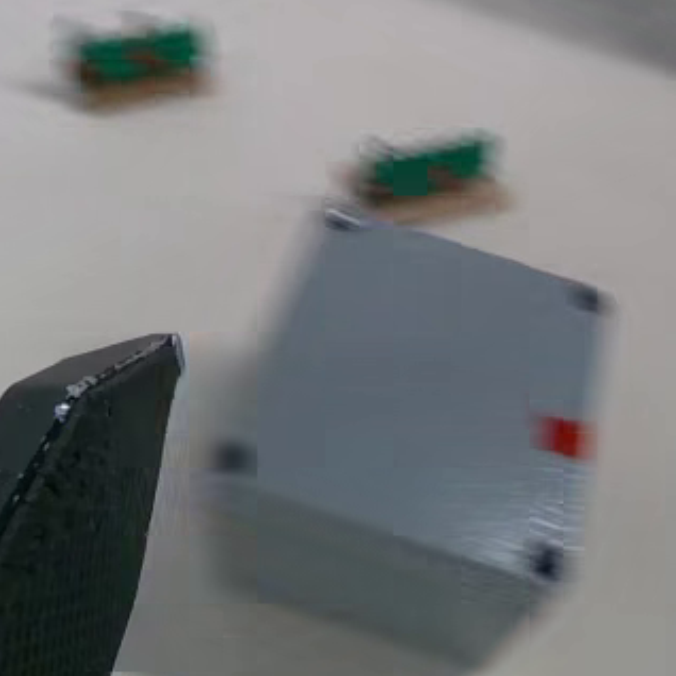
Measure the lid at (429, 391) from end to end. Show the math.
Real size: about 6.7 cm
Endpoints: (274, 344), (587, 439)
Apparent size = sqrt((587 - 274)^2 + (439 - 344)^2) = 327 px
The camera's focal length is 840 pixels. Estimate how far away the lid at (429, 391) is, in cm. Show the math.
Distance = focal length * real size / apparent size = 840 * 6.7 / 327 = 17.2 cm
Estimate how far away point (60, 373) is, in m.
0.082
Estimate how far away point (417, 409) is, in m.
0.171
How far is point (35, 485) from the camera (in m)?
0.064
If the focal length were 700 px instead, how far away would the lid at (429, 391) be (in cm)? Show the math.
Distance = focal length * real size / apparent size = 700 * 6.7 / 327 = 14.3 cm
